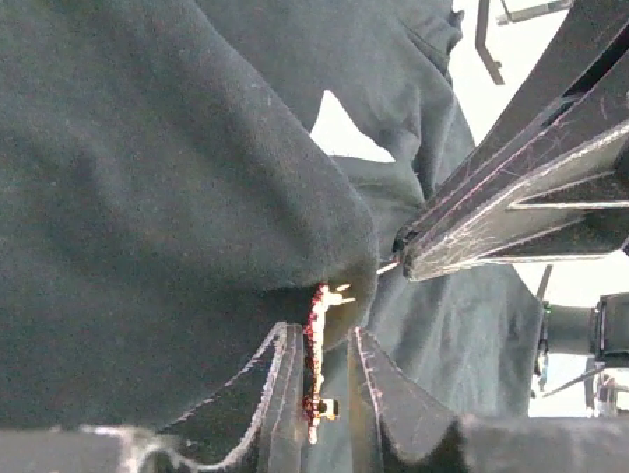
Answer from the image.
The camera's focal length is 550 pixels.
the brooch @ 315,351 z-depth (millimetres):
150
estimated depth of the shirt @ 99,182 (millimetres):
175
straight-line distance the shirt @ 99,182 to the brooch @ 315,351 (millimetres):
86
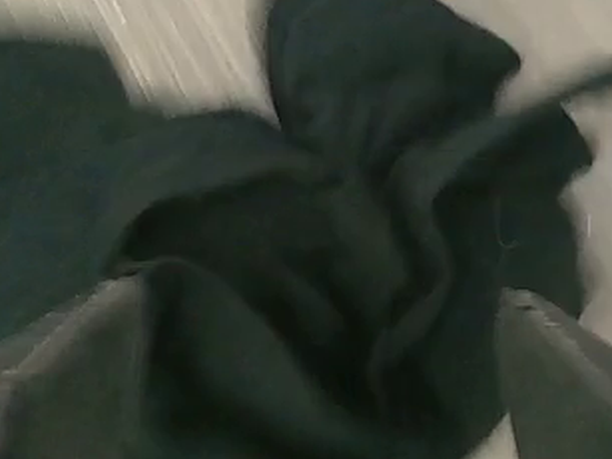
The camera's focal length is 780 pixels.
the clothing @ 290,274 z-depth (millimetres):
344
estimated depth of the spot at 345,88 (millimetres):
367
straight-line distance the spot at 238,426 to the clothing @ 290,274 (millimetres):
68
